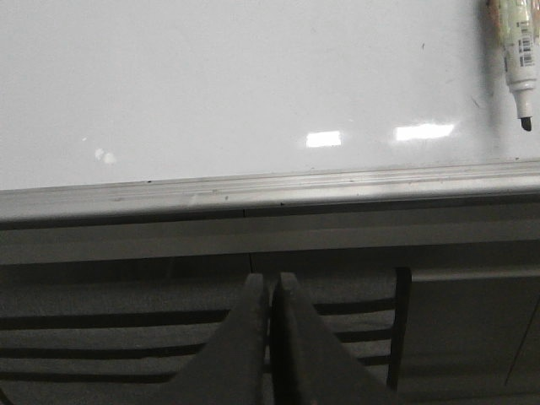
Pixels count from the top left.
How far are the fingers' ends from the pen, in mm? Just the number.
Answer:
210
